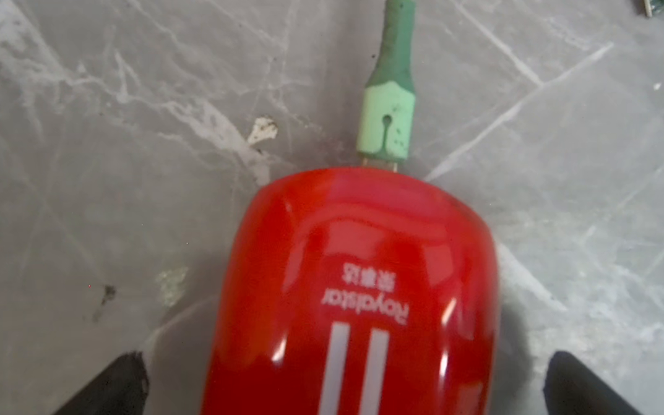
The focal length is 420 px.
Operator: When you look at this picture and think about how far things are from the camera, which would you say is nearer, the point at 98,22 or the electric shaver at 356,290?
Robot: It's the electric shaver at 356,290.
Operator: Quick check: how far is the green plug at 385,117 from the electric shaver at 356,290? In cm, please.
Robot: ~4.1 cm
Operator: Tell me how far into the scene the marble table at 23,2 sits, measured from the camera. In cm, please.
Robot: 10.1 cm or so.
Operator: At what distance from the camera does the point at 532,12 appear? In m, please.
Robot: I'd estimate 0.098 m.
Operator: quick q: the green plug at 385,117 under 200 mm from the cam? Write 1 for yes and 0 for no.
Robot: 1
